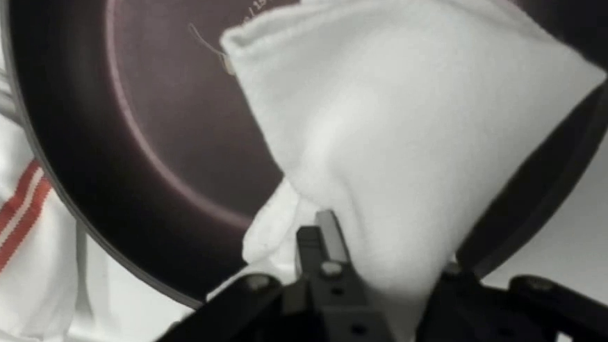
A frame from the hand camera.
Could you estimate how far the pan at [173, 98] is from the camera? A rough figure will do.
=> 329 millimetres
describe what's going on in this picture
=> a black gripper is holding a white cloth over a dark round pan on a white surface, with a striped cloth off to the left.
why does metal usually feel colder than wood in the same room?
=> metal conducts heat away from your skin faster than wood does.
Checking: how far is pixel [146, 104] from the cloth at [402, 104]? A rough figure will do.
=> 239 millimetres
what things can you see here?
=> there's a dark pan, a plain white cloth, a white cloth with red stripes, and a black gripper.
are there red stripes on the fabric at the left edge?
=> yes, the fabric at the left edge has red stripes.
